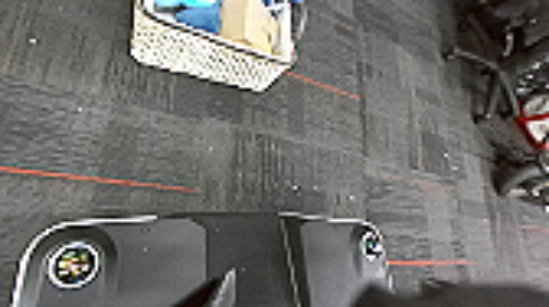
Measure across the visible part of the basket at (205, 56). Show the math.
Actual span ≈ 36.9 cm
Endpoints: (136, 30), (270, 82)
Span in the image = √((270 - 136)² + (82 - 30)²) = 144 px
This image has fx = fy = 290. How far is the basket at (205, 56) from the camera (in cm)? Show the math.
Distance from the camera = focal length · actual span / span in the image = 290 · 36.9 / 144 = 74.3 cm
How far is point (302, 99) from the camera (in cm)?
102.1
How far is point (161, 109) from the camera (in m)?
0.756
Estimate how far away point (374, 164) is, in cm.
113.3
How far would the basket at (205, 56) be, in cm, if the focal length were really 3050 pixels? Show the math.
Distance from the camera = focal length · actual span / span in the image = 3050 · 36.9 / 144 = 781.6 cm
